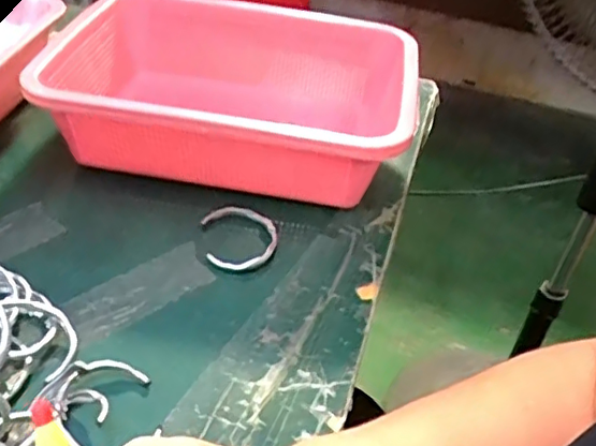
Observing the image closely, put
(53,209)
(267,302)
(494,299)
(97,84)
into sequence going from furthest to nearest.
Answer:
(494,299) > (97,84) > (53,209) > (267,302)

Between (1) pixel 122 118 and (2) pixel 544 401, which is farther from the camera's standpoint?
(1) pixel 122 118

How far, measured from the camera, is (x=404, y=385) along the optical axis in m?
1.21

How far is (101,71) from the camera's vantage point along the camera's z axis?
0.60m

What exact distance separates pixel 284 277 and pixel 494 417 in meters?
0.21

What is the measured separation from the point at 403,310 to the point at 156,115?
3.543 feet

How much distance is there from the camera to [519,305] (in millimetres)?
1605

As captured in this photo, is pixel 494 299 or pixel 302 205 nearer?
pixel 302 205

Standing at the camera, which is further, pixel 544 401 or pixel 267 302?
pixel 267 302

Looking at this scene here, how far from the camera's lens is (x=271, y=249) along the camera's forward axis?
0.48m

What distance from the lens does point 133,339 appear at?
16.34 inches

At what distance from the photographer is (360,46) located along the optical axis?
598 millimetres

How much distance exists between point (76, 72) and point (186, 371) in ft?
0.97

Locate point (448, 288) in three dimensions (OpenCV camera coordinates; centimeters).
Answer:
(35.9, 15.8, 156.0)

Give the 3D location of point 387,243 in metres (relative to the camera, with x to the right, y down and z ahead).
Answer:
(0.069, 0.016, 0.508)

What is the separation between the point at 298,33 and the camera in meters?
0.62

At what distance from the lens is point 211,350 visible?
41.3 cm

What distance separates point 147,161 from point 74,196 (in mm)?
67

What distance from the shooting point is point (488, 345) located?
1420 millimetres

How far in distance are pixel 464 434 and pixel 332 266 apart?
0.22 m

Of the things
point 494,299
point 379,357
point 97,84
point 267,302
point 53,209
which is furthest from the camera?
point 494,299

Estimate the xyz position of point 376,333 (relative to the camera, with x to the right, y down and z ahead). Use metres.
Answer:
(0.172, 0.244, 1.436)

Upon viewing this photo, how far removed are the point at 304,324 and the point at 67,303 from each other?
0.521 ft
